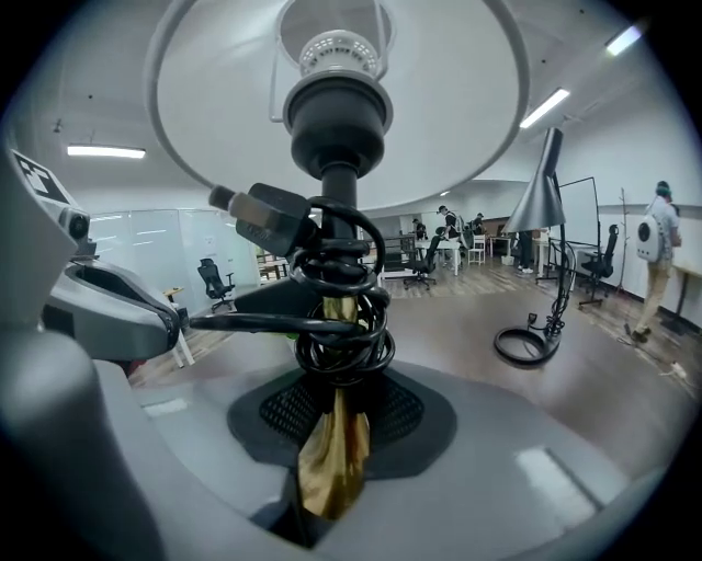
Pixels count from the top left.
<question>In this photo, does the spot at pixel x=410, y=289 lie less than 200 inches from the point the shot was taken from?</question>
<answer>yes</answer>
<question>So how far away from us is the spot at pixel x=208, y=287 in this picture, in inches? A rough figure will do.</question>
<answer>129 inches</answer>
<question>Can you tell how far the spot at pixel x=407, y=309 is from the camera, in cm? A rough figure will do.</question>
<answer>58 centimetres</answer>
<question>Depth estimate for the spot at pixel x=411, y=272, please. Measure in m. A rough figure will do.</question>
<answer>3.52 metres</answer>
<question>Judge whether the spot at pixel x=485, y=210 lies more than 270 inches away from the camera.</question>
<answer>no</answer>
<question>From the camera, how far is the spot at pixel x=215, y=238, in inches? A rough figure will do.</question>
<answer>150 inches</answer>
